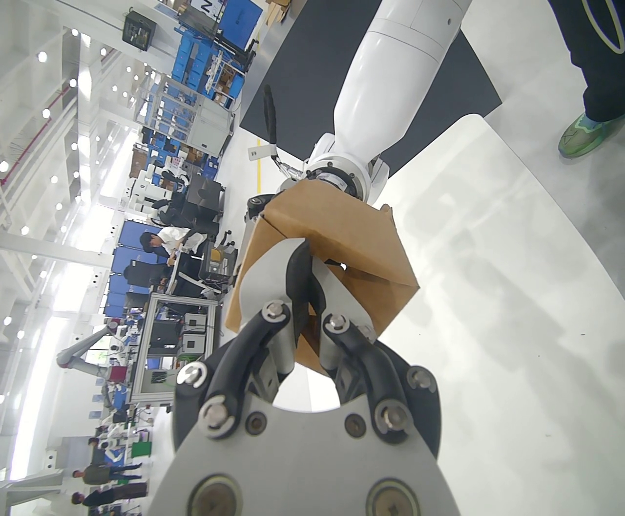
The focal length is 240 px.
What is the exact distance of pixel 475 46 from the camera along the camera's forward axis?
3.687ft

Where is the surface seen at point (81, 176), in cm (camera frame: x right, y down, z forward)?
(-551.4, -209.3, 539.3)

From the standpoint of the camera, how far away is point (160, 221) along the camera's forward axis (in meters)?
3.528

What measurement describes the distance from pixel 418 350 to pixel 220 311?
3212mm

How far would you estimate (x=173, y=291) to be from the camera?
9.816ft

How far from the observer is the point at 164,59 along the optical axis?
16.229ft

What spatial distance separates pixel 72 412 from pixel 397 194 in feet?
23.100

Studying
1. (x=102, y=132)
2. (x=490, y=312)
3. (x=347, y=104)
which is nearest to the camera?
(x=347, y=104)

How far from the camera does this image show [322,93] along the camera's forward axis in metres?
0.855

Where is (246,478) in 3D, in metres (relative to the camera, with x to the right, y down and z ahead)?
(-0.013, 0.047, 0.048)

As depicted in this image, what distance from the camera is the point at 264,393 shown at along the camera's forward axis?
0.268 ft

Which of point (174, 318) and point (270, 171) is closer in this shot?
point (270, 171)

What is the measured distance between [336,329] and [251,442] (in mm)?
44

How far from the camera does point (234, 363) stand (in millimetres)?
71

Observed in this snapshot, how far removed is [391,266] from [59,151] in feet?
25.717

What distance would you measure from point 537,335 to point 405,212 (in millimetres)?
297

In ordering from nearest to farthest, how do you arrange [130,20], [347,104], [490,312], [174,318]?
[347,104], [490,312], [174,318], [130,20]

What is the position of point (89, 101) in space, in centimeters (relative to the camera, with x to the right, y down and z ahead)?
(-493.0, -364.4, 486.1)

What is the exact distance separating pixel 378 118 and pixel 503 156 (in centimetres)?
27.1

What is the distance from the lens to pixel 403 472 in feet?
0.160

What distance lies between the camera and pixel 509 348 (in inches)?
11.96

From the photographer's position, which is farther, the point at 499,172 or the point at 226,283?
the point at 226,283

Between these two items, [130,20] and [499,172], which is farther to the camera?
[130,20]
